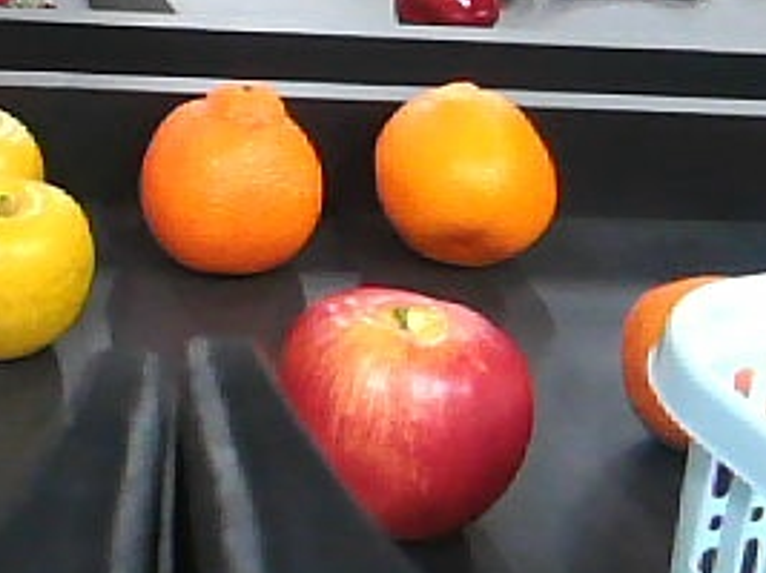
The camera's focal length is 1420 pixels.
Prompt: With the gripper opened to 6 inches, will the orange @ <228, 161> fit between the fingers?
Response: yes

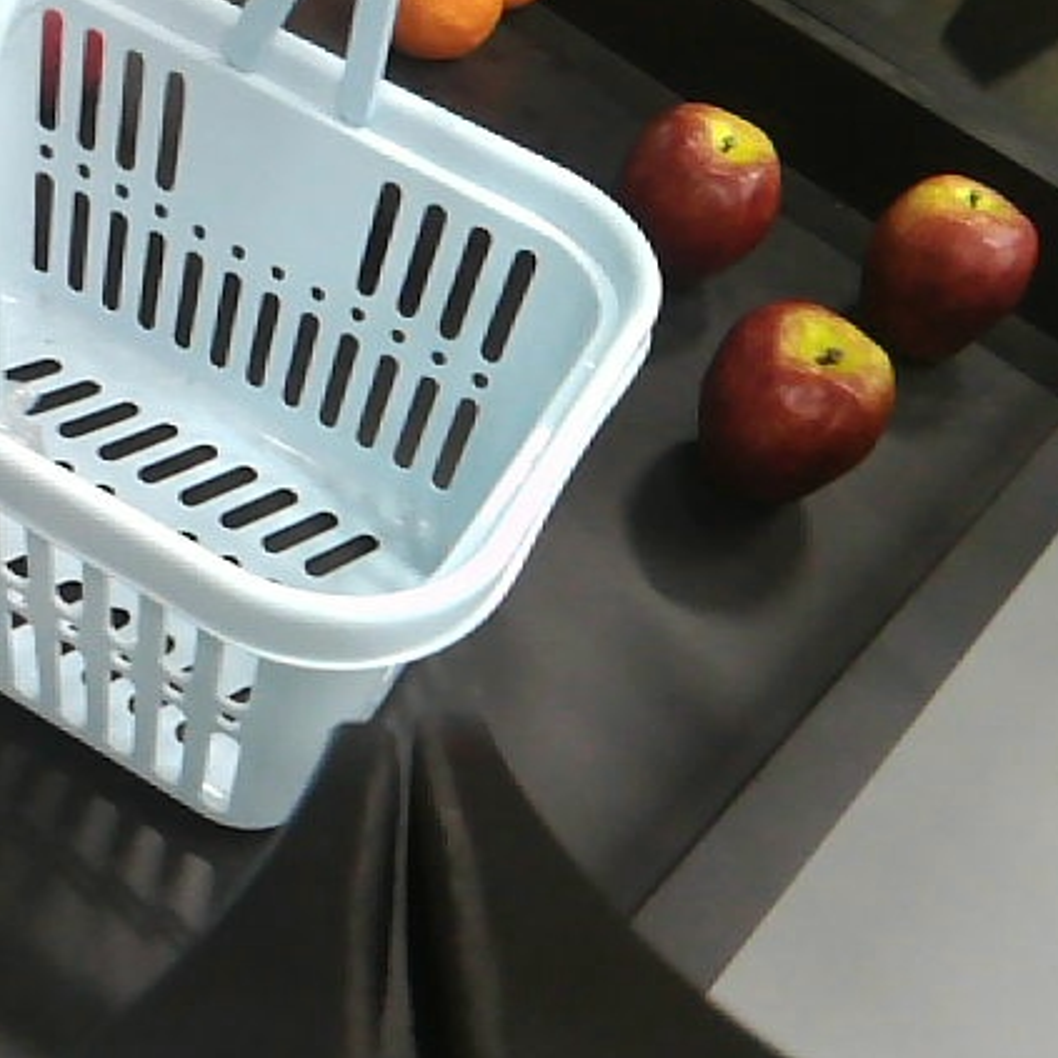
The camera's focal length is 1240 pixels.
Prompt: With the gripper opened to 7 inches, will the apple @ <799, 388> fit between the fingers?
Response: yes

